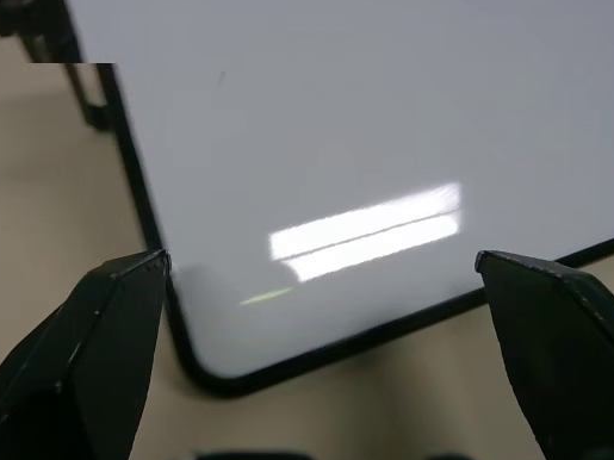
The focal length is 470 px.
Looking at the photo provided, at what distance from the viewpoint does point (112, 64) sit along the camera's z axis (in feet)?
0.401

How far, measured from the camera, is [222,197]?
121mm

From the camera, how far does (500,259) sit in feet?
0.317

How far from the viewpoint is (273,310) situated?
4.56 inches

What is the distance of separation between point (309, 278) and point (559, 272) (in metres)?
0.059

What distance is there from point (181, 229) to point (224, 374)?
3.7cm

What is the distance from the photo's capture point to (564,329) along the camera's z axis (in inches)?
2.94

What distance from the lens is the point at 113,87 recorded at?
0.396 feet

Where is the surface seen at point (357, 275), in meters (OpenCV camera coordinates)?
(0.013, 0.012, 0.123)

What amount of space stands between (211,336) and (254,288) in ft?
0.051

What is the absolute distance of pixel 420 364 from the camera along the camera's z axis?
0.409ft

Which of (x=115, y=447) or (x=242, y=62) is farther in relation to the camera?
(x=242, y=62)

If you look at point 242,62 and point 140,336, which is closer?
point 140,336

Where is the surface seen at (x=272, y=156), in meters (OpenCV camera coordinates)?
(-0.009, -0.020, 0.127)

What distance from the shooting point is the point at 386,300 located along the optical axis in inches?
4.81

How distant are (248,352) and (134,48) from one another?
8.6cm

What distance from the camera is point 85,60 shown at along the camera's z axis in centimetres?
12.1

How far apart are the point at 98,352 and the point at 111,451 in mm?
16

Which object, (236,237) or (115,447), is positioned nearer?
(115,447)

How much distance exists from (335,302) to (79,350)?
69 millimetres

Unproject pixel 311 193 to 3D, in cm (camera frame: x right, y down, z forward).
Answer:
(0.1, -1.0, 12.7)
